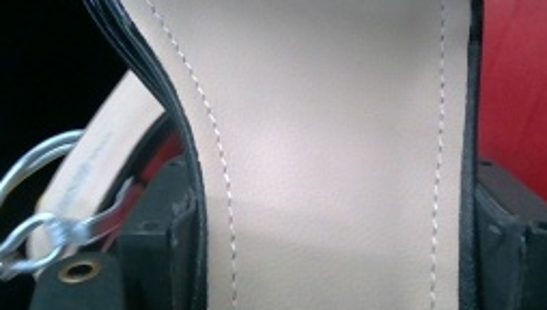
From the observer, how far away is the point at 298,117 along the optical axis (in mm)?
81

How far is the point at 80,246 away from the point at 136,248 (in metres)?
0.161

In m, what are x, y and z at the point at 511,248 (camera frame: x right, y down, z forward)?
(0.036, 0.014, 0.069)

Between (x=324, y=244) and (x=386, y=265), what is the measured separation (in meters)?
0.011

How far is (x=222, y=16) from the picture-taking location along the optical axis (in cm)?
8.3

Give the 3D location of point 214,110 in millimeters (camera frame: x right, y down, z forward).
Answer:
(-10, -8, 81)

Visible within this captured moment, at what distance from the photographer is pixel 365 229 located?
0.076 m

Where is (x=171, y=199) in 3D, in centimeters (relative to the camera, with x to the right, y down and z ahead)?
(-1.7, 0.7, 7.8)

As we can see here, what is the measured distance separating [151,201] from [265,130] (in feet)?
0.074

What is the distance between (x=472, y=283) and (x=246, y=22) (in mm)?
58

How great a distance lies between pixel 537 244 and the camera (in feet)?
0.217

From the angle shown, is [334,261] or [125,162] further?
[125,162]

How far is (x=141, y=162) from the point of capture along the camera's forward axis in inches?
8.59

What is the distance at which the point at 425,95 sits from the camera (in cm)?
8.1

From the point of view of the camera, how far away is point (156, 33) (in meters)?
0.081

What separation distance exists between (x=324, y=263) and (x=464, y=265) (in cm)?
2.3

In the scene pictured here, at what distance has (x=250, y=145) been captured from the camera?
0.262 feet

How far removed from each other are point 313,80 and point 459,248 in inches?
1.47

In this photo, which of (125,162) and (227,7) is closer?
(227,7)

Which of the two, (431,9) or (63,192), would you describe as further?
(63,192)

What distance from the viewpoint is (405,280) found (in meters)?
0.075
